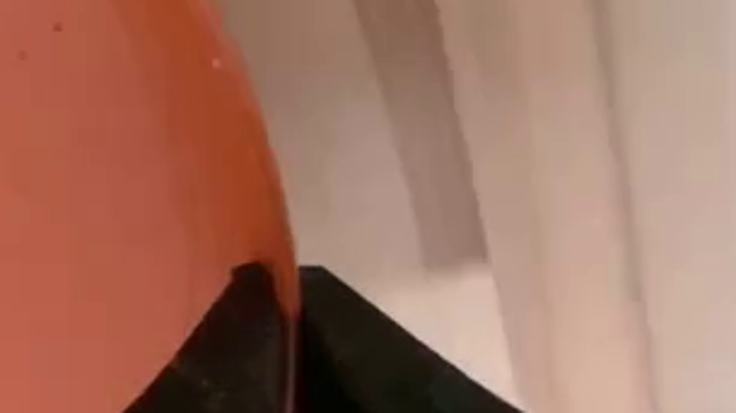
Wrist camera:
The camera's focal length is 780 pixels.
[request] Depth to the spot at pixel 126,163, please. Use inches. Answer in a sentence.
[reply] The camera sees the spot at pixel 126,163 at a depth of 5.1 in.
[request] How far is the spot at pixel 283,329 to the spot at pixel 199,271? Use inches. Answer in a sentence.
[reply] The spot at pixel 199,271 lies at a distance from the spot at pixel 283,329 of about 1.9 in.
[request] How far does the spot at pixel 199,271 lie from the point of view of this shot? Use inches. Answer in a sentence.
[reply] The spot at pixel 199,271 is at a depth of 5.2 in.
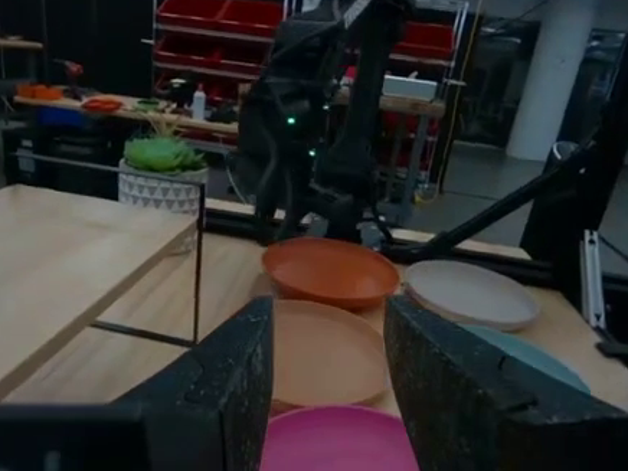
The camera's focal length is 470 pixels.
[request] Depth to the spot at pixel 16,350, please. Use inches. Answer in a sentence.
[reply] The camera sees the spot at pixel 16,350 at a depth of 8.8 in.
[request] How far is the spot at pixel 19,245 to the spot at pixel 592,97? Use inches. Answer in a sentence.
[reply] The spot at pixel 592,97 lies at a distance from the spot at pixel 19,245 of about 213.0 in.
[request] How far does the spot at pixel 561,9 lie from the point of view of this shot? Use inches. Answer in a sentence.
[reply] The spot at pixel 561,9 is at a depth of 175.9 in.
